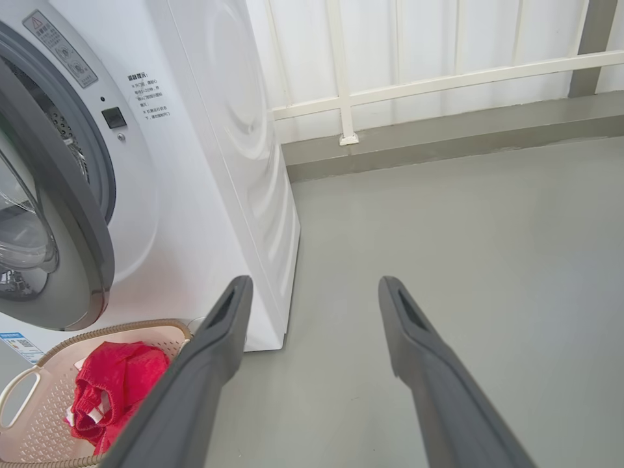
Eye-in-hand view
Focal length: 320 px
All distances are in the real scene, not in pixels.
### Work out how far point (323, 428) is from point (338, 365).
12.3cm

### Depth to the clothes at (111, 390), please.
47.9cm

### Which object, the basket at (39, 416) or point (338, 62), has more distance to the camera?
point (338, 62)

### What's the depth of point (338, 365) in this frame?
61.4cm

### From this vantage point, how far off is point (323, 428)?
51.9cm

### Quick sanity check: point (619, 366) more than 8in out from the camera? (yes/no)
yes

